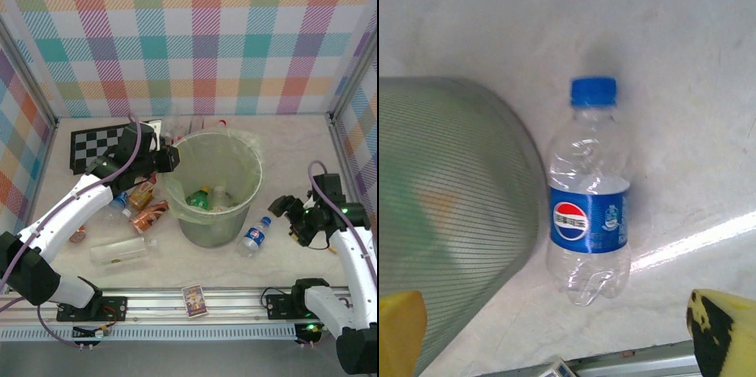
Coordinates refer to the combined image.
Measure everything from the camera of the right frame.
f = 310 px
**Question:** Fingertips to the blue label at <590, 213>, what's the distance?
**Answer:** Looks like 11.0 cm.

